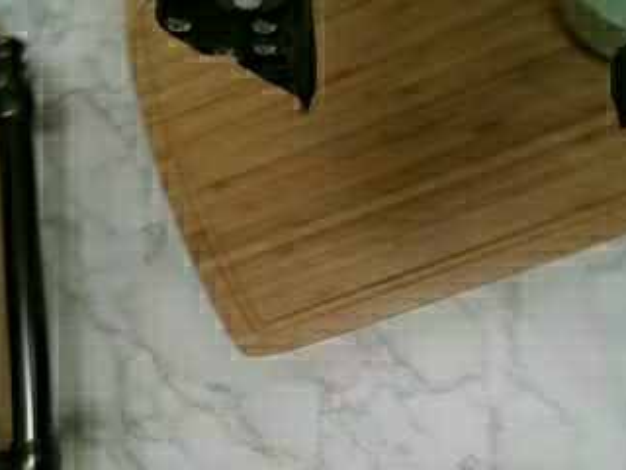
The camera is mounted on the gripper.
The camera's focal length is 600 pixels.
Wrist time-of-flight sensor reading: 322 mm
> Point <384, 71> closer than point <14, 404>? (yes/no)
no
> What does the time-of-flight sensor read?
The time-of-flight sensor reads 322 mm.
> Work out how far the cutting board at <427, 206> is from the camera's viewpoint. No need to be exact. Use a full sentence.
Looking through the camera, the cutting board at <427, 206> is about 40 cm away.
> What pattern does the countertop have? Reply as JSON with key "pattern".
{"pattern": "marble"}
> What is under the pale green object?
A wooden board
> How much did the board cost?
Can't tell from the photo
